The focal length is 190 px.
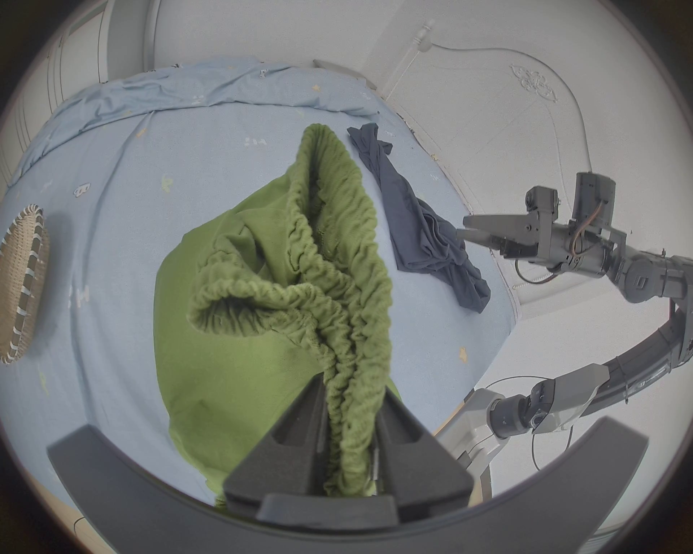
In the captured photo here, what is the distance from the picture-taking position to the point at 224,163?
284mm

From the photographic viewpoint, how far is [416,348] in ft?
1.02

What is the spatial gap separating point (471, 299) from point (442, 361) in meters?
0.16

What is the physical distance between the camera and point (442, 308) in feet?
1.23

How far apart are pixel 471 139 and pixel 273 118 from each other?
2.458 feet

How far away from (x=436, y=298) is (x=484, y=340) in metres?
0.21

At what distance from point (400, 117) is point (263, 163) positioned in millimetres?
875

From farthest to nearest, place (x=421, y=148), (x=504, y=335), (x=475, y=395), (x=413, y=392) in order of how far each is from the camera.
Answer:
(x=421, y=148), (x=504, y=335), (x=475, y=395), (x=413, y=392)

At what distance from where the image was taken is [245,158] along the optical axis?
308mm

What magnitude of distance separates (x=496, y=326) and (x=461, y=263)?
10.27 inches

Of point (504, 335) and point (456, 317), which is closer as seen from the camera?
point (456, 317)

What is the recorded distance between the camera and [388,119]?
69.0cm

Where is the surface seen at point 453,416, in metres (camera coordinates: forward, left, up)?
(0.295, -0.222, -0.286)

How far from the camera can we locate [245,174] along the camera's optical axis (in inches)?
11.61

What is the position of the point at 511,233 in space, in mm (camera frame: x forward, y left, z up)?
(139, -158, 42)

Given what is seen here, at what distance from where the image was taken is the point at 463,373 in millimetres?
337

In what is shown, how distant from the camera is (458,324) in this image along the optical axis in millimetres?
379

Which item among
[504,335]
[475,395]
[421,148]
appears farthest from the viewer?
[421,148]

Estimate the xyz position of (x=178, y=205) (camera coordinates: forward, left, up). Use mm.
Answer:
(224, 266, 115)

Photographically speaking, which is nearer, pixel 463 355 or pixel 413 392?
pixel 413 392

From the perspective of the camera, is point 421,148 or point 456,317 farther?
point 421,148

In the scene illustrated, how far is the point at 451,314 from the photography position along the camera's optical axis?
15.04 inches

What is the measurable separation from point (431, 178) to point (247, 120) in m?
0.62
